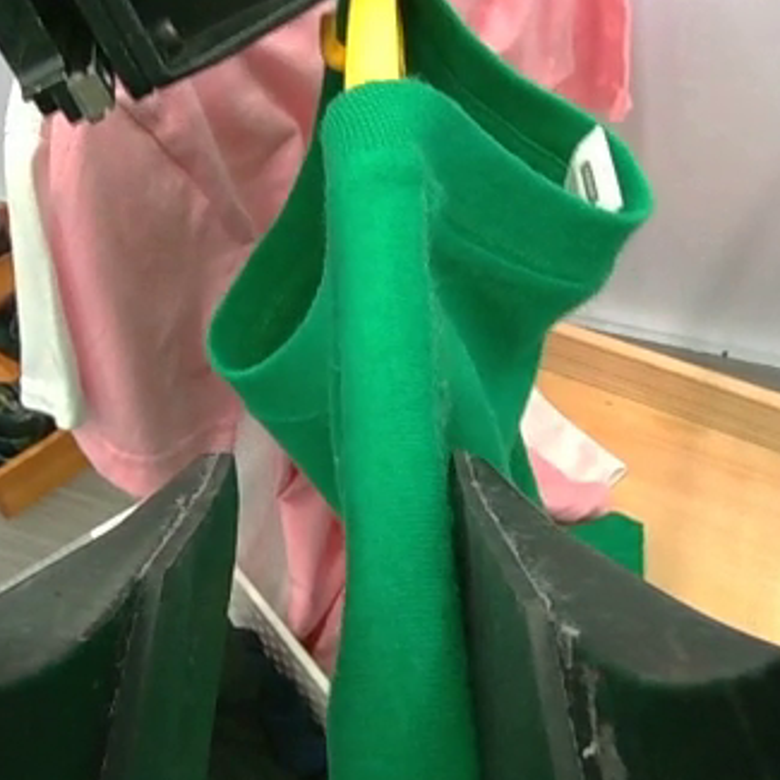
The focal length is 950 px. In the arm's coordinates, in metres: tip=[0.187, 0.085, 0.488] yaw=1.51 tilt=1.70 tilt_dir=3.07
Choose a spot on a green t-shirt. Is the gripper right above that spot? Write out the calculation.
Green t-shirt: pixel (378, 330)
Going straight down, the gripper lands at: (338, 476)
Error right in the image ≈ 0.008 m
Error up in the image ≈ 0.006 m
Image right, in the arm's axes = (cos(yaw), sin(yaw)) = (cos(1.51), sin(1.51)) = (0.061, 0.998)
Image up, in the arm's axes = (-sin(yaw), cos(yaw)) = (-0.998, 0.061)
Move = error right × image right + error up × image up = 0.008 × (0.061, 0.998) + 0.006 × (-0.998, 0.061) = (-0.006, 0.008) m
Target = tip + move = (0.187, 0.085) + (-0.006, 0.008) = (0.181, 0.093) m
Length of the move = √((-0.006)² + 0.008²) = 0.010 m
Lined up (within 0.02 m)? 0.010 < 0.02, so yes
